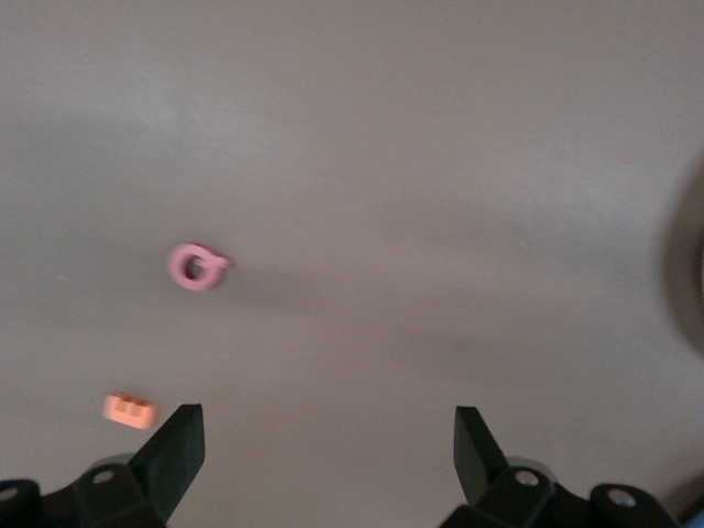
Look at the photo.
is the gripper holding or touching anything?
No, the fingers are open with nothing between them.
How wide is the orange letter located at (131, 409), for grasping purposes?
~2.3 cm.
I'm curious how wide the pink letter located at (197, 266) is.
~3.8 cm.
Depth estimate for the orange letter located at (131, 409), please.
~32.2 cm.
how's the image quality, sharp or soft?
It's a bit soft and dim, with faint glare on the surface.
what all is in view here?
A pink G-shaped piece, a small orange piece, two black gripper fingers and part of something at the right edge, on a plain greyish surface.
